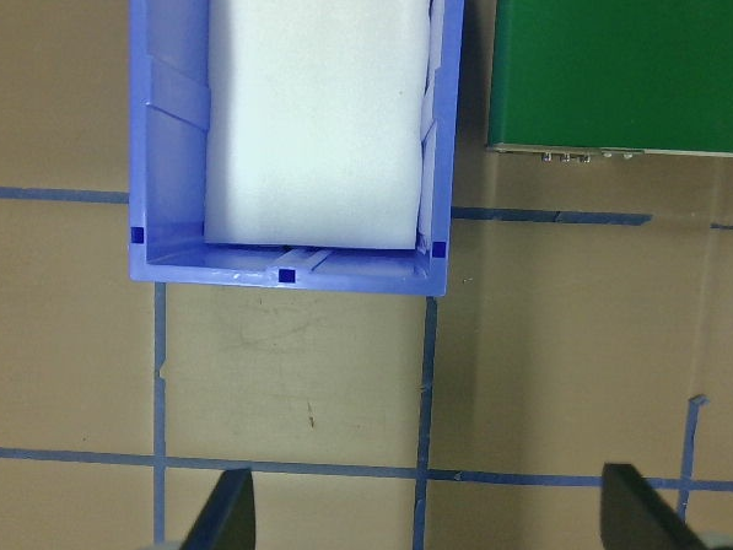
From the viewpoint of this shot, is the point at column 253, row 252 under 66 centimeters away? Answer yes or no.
yes
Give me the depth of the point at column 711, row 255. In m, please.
about 0.479 meters
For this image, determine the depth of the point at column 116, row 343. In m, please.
about 0.515 meters
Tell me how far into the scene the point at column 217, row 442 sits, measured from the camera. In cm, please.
about 52.2 centimeters
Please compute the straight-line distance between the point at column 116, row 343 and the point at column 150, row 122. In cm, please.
about 23.8 centimeters
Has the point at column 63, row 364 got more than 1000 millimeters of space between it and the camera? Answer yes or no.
no
